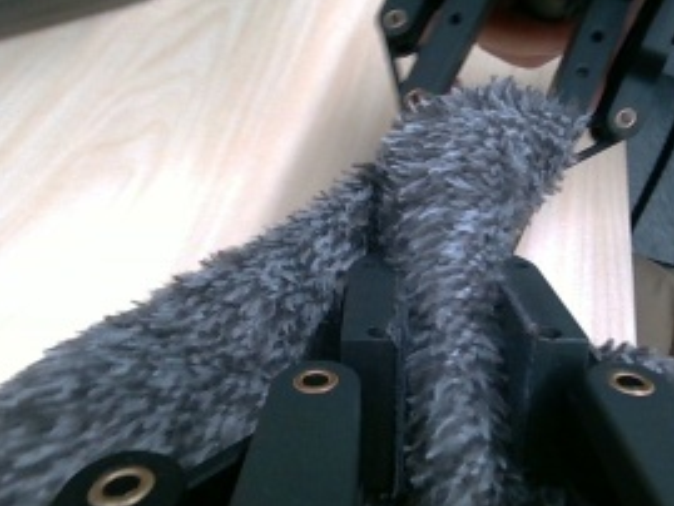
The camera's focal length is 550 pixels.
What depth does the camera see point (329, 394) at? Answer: 6.7cm.
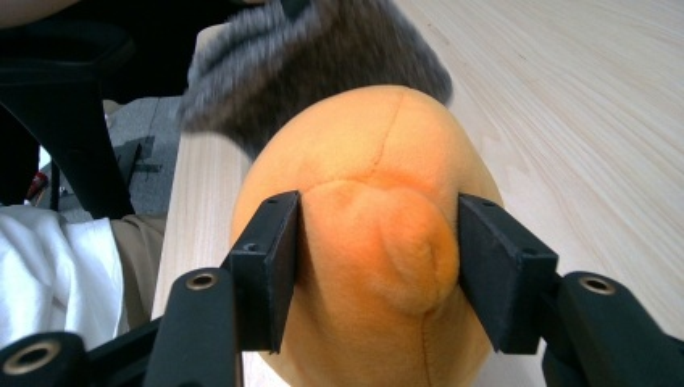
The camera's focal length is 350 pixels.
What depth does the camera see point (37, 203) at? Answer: 118.9cm.
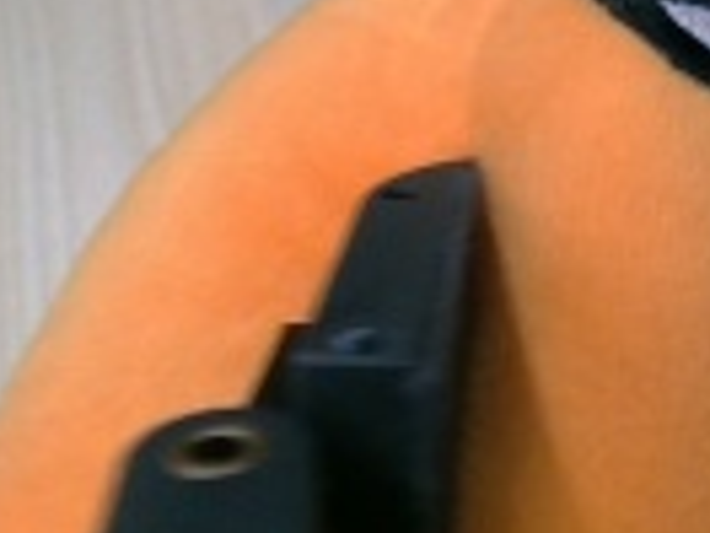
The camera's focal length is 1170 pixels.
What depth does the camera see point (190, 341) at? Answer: 10.3cm.
